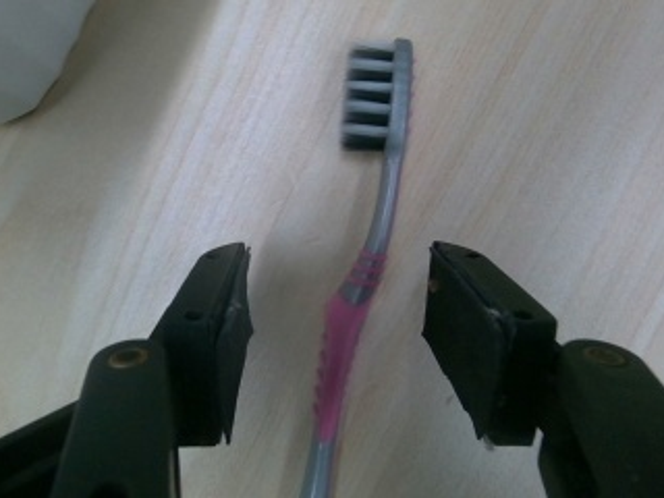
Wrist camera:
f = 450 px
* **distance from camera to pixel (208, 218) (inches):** 4.9
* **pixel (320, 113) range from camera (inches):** 5.0
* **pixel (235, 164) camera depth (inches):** 4.9
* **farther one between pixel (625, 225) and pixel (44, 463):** pixel (625, 225)
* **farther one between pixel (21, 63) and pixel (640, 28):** pixel (640, 28)
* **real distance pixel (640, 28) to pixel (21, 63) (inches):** 6.4
